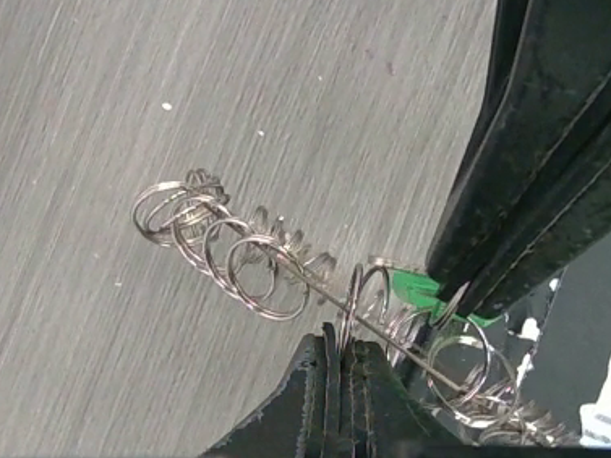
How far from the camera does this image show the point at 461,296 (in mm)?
96

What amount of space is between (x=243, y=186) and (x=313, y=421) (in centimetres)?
30.6

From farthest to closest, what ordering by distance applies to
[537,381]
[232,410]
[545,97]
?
[232,410] > [537,381] > [545,97]

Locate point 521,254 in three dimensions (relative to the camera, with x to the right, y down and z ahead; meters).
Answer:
(0.029, 0.003, 0.083)

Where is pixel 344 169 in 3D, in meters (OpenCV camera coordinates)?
(0.024, -0.036, 0.384)

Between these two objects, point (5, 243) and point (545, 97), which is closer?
point (545, 97)

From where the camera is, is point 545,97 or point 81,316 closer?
point 545,97

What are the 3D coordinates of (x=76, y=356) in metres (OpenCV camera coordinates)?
(-0.138, 0.078, 0.393)

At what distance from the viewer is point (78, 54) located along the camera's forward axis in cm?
41.9

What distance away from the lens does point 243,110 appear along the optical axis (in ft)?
1.306

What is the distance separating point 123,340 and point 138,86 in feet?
0.516

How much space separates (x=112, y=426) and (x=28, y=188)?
157mm

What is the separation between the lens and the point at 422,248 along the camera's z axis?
1.215ft

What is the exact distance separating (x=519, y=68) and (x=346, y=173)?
318 millimetres

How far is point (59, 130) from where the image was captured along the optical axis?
16.30 inches

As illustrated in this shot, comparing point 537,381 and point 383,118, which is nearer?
point 537,381

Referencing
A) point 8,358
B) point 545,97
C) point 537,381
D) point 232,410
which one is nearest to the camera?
point 545,97

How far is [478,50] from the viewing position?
1.254 feet

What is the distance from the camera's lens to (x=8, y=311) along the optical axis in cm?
40.3

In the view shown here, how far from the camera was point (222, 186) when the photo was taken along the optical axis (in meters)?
0.382

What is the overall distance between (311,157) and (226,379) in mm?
142

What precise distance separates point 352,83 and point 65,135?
18.1 cm

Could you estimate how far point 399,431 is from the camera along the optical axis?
0.272 feet
